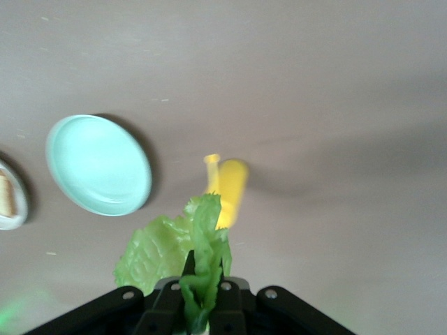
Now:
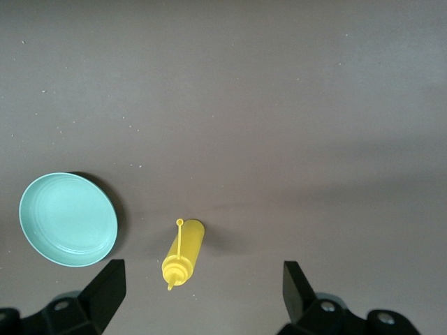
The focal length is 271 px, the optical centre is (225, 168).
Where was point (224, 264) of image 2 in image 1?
[274, 209]
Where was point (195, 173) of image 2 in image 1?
[233, 102]
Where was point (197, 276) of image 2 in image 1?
[244, 224]
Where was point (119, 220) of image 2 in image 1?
[152, 165]
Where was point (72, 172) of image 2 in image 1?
[93, 114]
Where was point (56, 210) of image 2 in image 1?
[85, 158]
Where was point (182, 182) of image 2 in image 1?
[218, 115]
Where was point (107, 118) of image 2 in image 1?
[121, 42]
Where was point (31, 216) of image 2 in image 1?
[62, 165]
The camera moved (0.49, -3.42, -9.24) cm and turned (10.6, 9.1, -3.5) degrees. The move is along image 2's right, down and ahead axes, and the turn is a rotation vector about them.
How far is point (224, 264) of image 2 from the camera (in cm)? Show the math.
Match in image 1: (274, 209)
Lens distortion: small
With the camera's turn undone = (274, 209) rotated by (-10.6, -9.1, 3.5) degrees = (227, 263)
Disparity in x = 227 − 224 = 3 px, too small to triangulate
Depth by eye ≈ 55.0 cm
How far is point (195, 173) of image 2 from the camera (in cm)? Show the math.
Match in image 1: (233, 102)
Lens distortion: small
With the camera's turn undone = (233, 102) rotated by (-10.6, -9.1, 3.5) degrees = (192, 152)
Disparity in y = 152 − 173 = -21 px
Pixels from centre = 152 − 168 = -16 px
Depth = (focal length × move down − pixels from centre × move ahead) ÷ disparity = (271 × (-3.42) − (-16) × (-9.24)) ÷ (-21) = (-926.82 − 147.84) ÷ (-21) = -1074.66 ÷ (-21) = 51.2 cm
